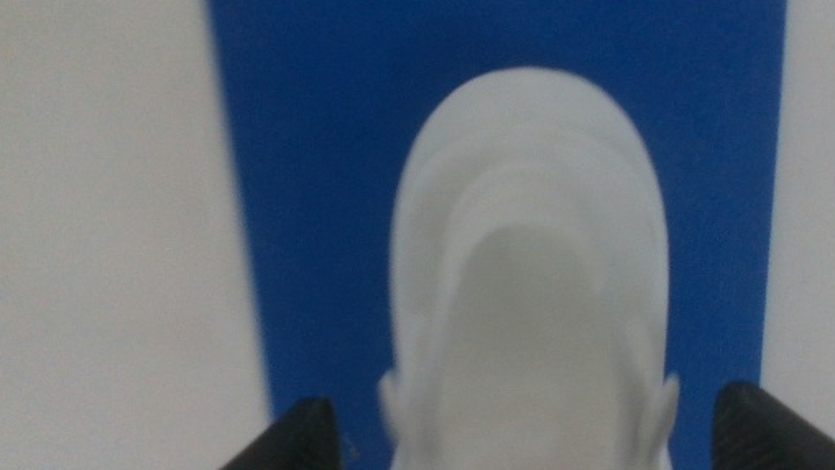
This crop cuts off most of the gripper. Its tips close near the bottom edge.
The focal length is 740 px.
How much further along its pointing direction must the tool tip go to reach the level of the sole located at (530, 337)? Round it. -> 5 cm.
